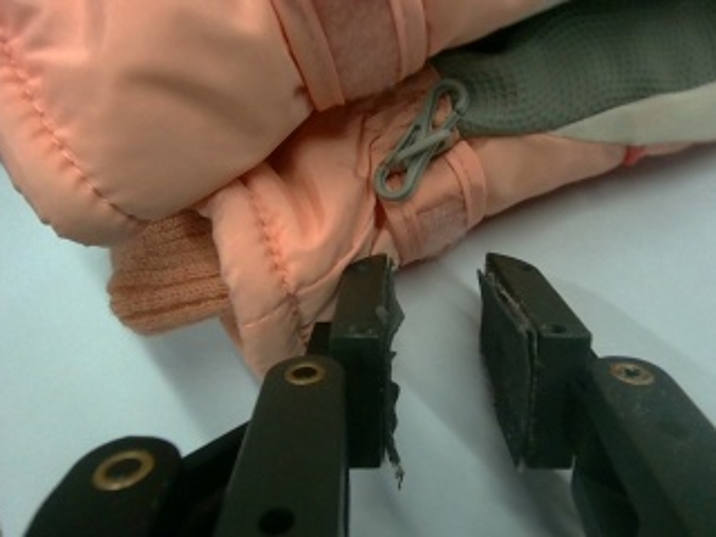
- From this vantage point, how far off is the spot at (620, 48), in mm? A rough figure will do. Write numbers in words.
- one hundred twenty millimetres
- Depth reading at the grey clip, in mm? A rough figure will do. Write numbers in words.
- one hundred seventeen millimetres
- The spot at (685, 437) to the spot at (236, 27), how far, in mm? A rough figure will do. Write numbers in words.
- ninety-nine millimetres
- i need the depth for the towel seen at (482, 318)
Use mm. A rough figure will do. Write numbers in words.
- not in view
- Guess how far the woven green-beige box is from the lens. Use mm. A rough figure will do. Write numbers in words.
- not in the image
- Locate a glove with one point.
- (146, 101)
